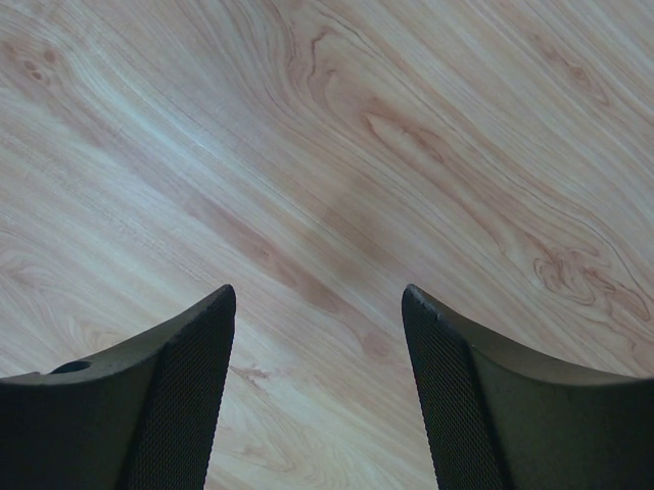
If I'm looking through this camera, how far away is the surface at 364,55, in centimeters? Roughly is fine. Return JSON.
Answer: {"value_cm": 20}
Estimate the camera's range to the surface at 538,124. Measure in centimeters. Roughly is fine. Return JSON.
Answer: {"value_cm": 21}
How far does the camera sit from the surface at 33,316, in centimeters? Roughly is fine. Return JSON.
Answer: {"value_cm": 22}
